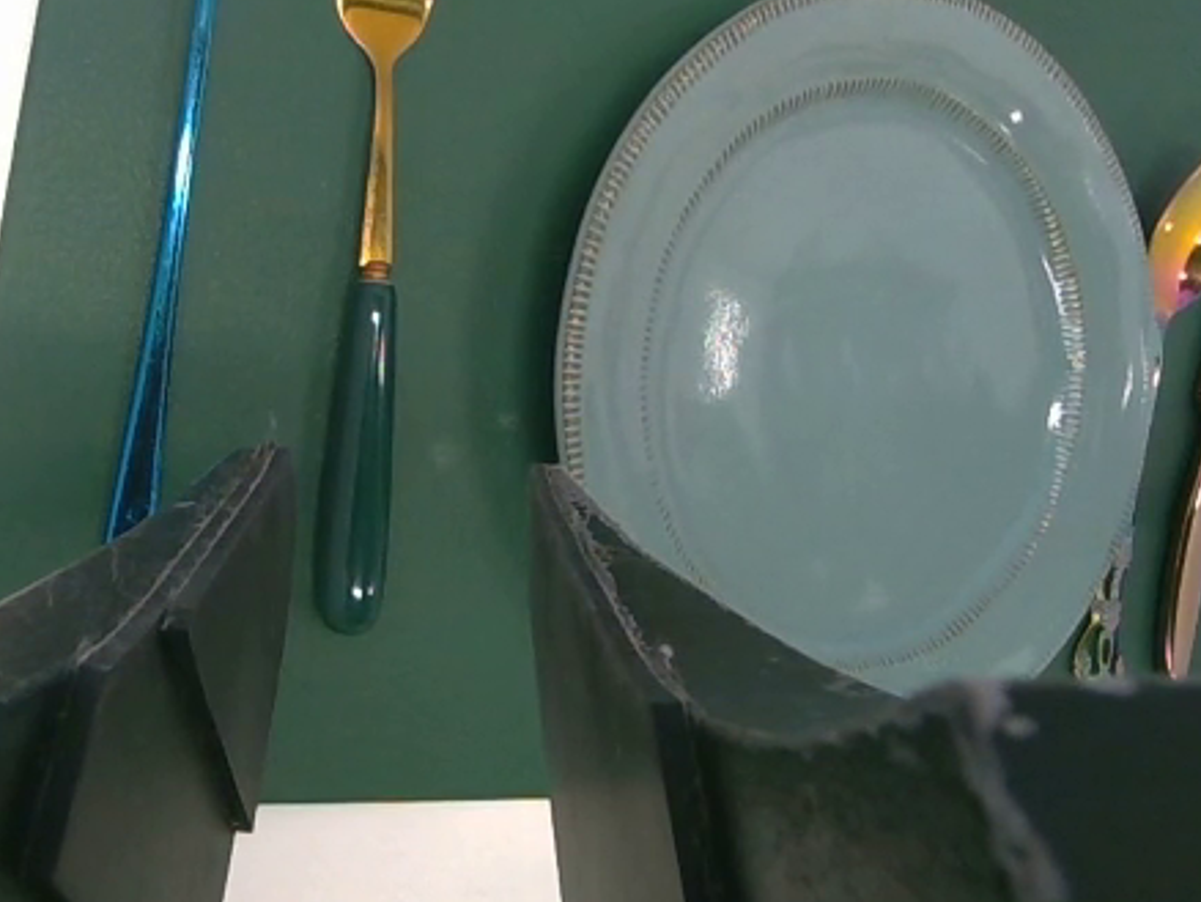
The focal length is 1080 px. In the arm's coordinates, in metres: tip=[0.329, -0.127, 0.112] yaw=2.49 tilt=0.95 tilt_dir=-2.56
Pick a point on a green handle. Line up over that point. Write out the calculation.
Green handle: at (360, 445)
Where the gripper would land: (238, 424)
Offset right in the picture ~ 0.027 m
Offset up in the picture ~ -0.004 m
Picture right, in the arm's axes = (cos(yaw), sin(yaw)) = (cos(2.49), sin(2.49)) = (-0.795, 0.606)
Picture up, in the arm's axes = (-sin(yaw), cos(yaw)) = (-0.606, -0.795)
Move = offset right * picture right + offset up * picture up = 0.027 * (-0.795, 0.606) + (-0.004) * (-0.606, -0.795) = (-0.019, 0.020) m
Target = tip + move = (0.329, -0.127) + (-0.019, 0.020) = (0.310, -0.107) m
Distance to move = sqrt((-0.019)**2 + 0.020**2) = 0.028 m
Lined up before moving (within 0.02 m)? 0.028 >= 0.02, so no
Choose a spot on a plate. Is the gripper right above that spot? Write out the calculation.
Plate: at (859, 338)
Where the gripper would land: (238, 424)
Offset right in the picture ~ 0.179 m
Offset up in the picture ~ 0.021 m
Picture right, in the arm's axes = (cos(yaw), sin(yaw)) = (cos(2.49), sin(2.49)) = (-0.795, 0.606)
Picture up, in the arm's axes = (-sin(yaw), cos(yaw)) = (-0.606, -0.795)
Move = offset right * picture right + offset up * picture up = 0.179 * (-0.795, 0.606) + 0.021 * (-0.606, -0.795) = (-0.155, 0.092) m
Target = tip + move = (0.329, -0.127) + (-0.155, 0.092) = (0.174, -0.035) m
Distance to move = sqrt((-0.155)**2 + 0.092**2) = 0.180 m
Lined up (within 0.02 m)? 0.180 >= 0.02, so no
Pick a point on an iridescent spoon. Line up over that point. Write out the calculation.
Iridescent spoon: at (1194, 239)
Where the gripper would land: (238, 424)
Offset right in the picture ~ 0.319 m
Offset up in the picture ~ 0.056 m
Picture right, in the arm's axes = (cos(yaw), sin(yaw)) = (cos(2.49), sin(2.49)) = (-0.795, 0.606)
Picture up, in the arm's axes = (-sin(yaw), cos(yaw)) = (-0.606, -0.795)
Move = offset right * picture right + offset up * picture up = 0.319 * (-0.795, 0.606) + 0.056 * (-0.606, -0.795) = (-0.288, 0.149) m
Target = tip + move = (0.329, -0.127) + (-0.288, 0.149) = (0.041, 0.022) m
Distance to move = sqrt((-0.288)**2 + 0.149**2) = 0.324 m
Lined up before moving (within 0.02 m)? 0.324 >= 0.02, so no
